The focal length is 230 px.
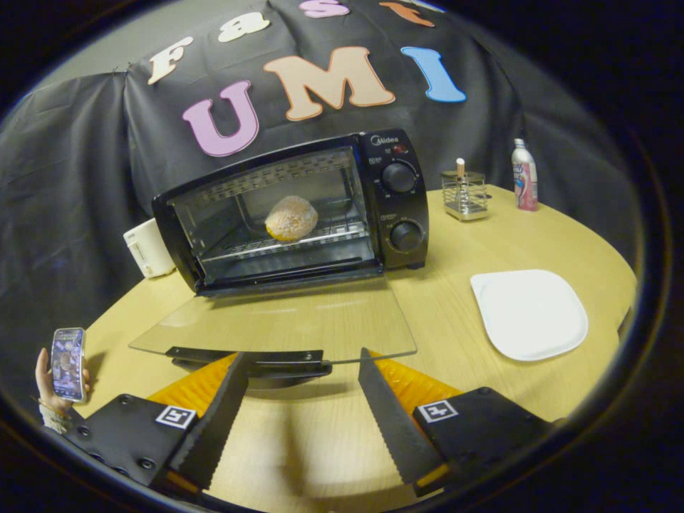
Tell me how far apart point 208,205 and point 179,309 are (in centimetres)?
20.8

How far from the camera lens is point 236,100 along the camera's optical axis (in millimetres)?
560

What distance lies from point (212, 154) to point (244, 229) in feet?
1.581

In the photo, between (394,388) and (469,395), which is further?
(394,388)

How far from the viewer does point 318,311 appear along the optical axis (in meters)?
0.261

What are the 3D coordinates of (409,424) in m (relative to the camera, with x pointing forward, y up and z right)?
(0.062, -0.070, 0.029)

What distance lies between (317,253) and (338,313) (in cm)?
13.1

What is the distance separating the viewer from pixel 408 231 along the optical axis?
10.05 inches

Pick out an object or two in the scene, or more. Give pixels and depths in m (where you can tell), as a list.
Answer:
- clear glass door [277, 324]
- black toaster oven [299, 206]: 0.284 m

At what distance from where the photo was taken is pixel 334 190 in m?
0.462

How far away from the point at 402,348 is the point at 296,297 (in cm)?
15.6

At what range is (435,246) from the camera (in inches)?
14.15

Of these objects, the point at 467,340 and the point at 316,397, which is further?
the point at 467,340

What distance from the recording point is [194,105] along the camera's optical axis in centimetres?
55.2

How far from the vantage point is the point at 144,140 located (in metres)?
0.588

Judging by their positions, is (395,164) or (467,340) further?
(395,164)

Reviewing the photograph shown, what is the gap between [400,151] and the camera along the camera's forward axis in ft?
0.721

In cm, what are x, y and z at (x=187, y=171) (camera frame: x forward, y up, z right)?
(68.5, 38.4, -56.6)
